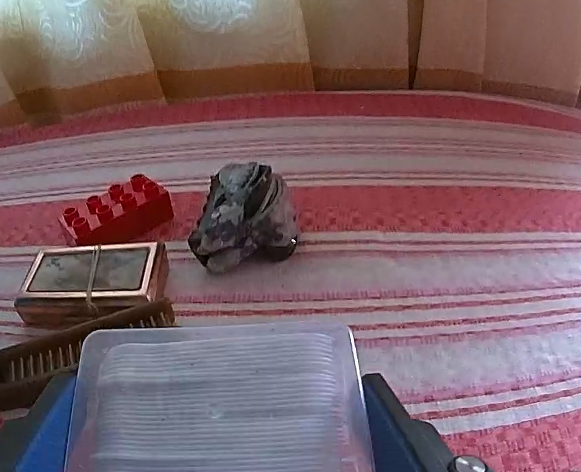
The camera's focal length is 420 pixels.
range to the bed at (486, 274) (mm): 209
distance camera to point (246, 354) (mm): 115
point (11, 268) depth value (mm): 213
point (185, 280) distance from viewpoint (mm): 206
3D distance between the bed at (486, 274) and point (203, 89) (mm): 324
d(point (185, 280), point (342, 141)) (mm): 183
